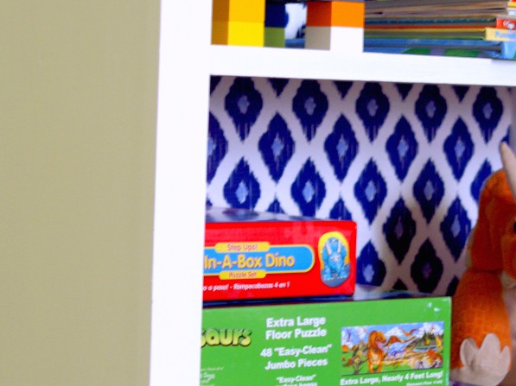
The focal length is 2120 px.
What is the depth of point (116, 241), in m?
1.45
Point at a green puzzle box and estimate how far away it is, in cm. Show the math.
Location: (322, 349)
Endpoints: (202, 361), (449, 338)
Span in pixels = sqrt((449 - 202)**2 + (361 - 338)**2) = 248 px
Physical span ~ 18.5 cm
Distance = focal length * physical span / span in pixels = 2120 * 18.5 / 248 = 158.1 cm
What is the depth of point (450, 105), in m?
1.97
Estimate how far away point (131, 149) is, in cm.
142.8
